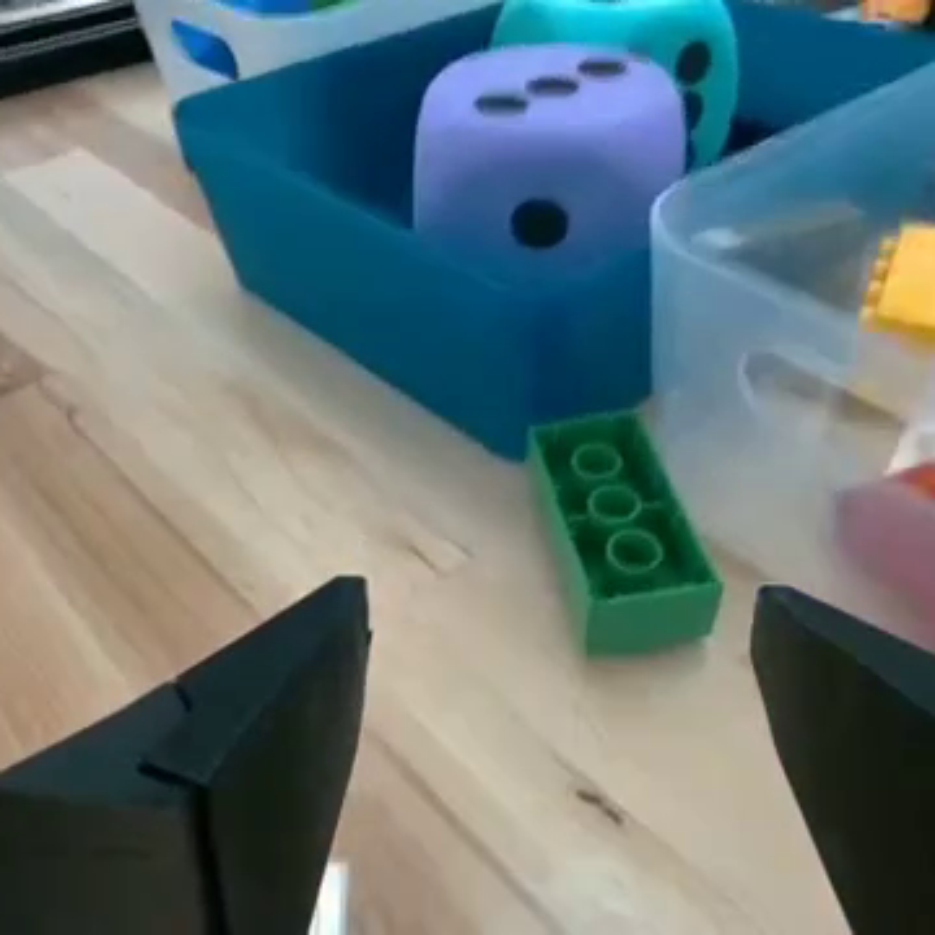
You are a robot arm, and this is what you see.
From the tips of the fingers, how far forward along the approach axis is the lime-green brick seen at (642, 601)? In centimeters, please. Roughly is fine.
7 cm

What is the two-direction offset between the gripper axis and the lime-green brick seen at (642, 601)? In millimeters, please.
right by 26 mm and down by 40 mm

